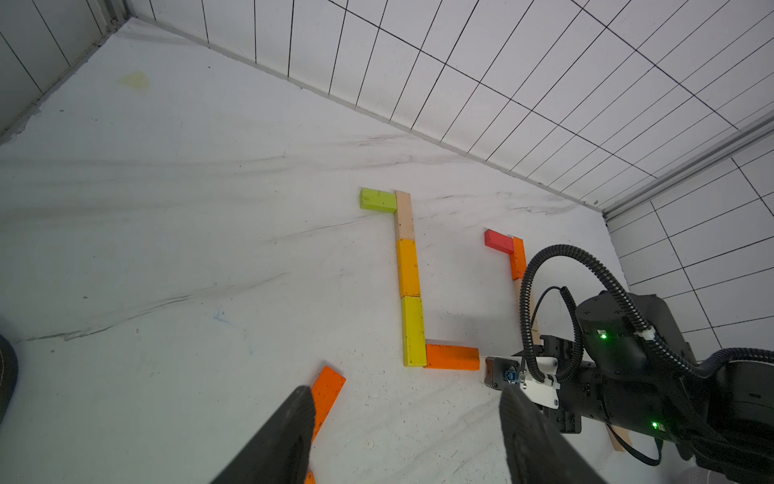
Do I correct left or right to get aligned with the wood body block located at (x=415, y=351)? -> right
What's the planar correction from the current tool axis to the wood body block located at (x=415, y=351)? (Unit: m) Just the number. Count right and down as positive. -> (0.020, 0.201)
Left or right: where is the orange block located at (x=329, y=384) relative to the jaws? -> left
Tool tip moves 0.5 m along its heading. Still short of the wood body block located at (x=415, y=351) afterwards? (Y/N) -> N
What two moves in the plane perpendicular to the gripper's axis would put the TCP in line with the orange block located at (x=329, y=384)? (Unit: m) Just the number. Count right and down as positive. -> (-0.081, 0.185)
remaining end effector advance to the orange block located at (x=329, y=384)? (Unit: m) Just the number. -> 0.146
